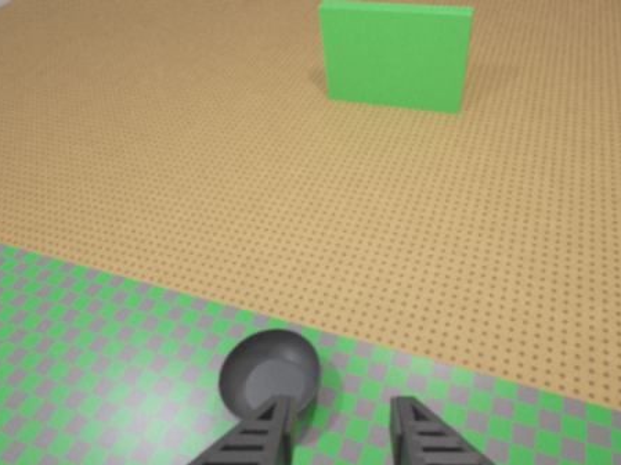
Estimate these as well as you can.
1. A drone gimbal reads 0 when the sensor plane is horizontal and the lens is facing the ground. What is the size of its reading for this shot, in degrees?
45 degrees
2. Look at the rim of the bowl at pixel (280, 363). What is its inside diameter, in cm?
12cm
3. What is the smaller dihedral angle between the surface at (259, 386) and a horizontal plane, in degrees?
0 degrees
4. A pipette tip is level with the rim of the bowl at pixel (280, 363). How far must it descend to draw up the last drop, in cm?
3cm
